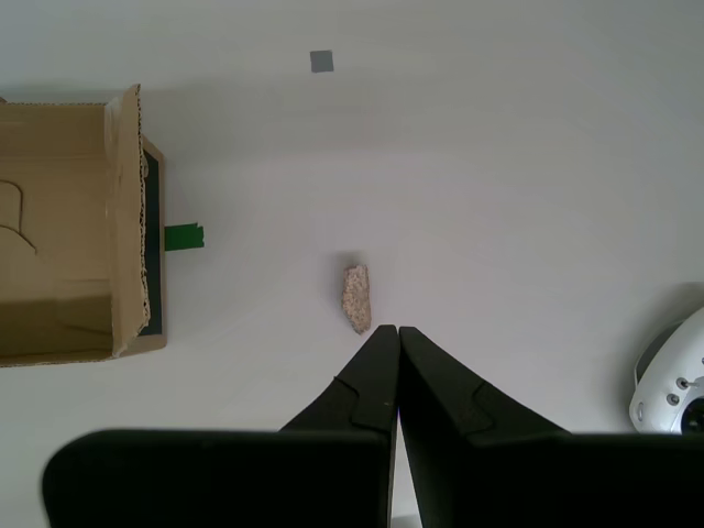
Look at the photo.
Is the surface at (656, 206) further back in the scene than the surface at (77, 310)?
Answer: yes
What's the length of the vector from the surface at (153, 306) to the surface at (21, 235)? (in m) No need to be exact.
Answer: around 0.15 m
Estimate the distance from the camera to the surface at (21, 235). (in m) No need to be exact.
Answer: around 0.42 m
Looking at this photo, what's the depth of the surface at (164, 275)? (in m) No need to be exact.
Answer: around 0.43 m
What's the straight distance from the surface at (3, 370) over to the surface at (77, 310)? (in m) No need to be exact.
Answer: around 0.09 m
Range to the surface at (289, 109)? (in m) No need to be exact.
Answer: around 0.46 m
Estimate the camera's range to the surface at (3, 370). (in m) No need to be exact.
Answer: around 0.41 m
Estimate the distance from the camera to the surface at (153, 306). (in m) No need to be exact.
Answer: around 0.42 m
